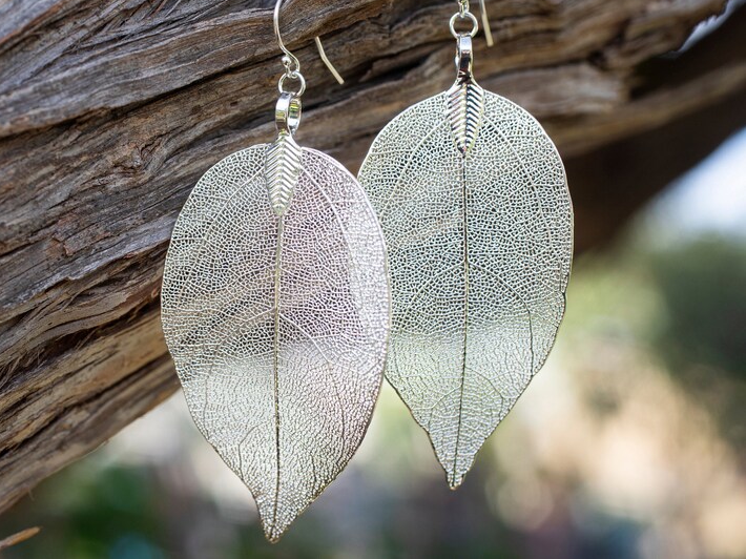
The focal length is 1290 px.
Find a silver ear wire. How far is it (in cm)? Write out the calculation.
Position in the image: (293, 60)
Endpoints: (274, 5), (342, 84)
Apparent size = √((342 − 274)² + (84 − 5)²) = 104 px
Real size ≈ 1.7 cm
Depth = focal length × real size / apparent size = 1290 × 1.7 / 104 = 21.1 cm
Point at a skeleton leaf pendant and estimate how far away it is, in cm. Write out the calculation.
Position in the image: (470, 256)
Endpoints: (454, 487), (470, 39)
Apparent size = √((470 − 454)² + (487 − 39)²) = 448 px
Real size ≈ 7.1 cm
Depth = focal length × real size / apparent size = 1290 × 7.1 / 448 = 20.4 cm
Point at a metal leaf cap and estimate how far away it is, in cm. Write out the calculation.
Position in the image: (282, 171)
Endpoints: (277, 215), (286, 132)
Apparent size = √((286 − 277)² + (215 − 132)²) = 83 px
Real size ≈ 1.3 cm
Depth = focal length × real size / apparent size = 1290 × 1.3 / 83 = 20.2 cm
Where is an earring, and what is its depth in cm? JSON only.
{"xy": [278, 310], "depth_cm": 19.6}
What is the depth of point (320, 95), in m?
0.227
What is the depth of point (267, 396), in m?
0.196
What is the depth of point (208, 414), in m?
0.199
